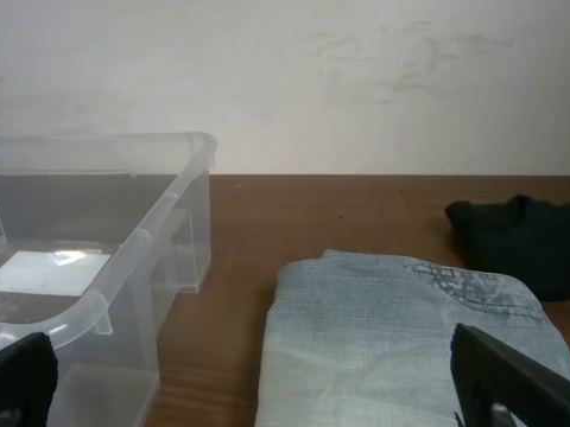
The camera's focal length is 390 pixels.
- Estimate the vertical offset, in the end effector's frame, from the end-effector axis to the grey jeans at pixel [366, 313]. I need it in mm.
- 107 millimetres down
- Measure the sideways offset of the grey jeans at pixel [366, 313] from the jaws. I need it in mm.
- 90 millimetres to the right
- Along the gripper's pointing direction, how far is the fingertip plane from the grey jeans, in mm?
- roughly 146 millimetres
